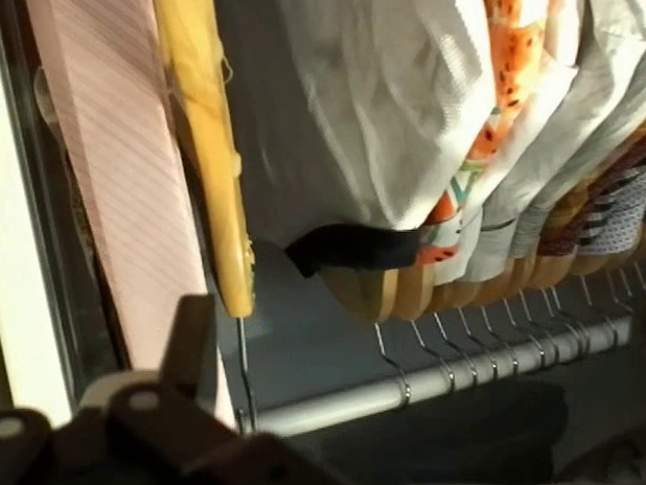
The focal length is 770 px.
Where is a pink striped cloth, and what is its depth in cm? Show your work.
Location: (107, 110)
Edge pixels: (56, 111), (165, 82)
Apparent size = √((165 - 56)² + (111 - 82)²) = 113 px
Actual size ≈ 4.3 cm
Depth = focal length · actual size / apparent size = 770 · 4.3 / 113 = 29.3 cm
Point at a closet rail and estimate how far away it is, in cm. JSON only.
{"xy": [336, 406], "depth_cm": 60.3}
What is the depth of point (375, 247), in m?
0.565
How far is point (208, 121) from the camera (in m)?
0.287
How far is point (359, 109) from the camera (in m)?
0.526
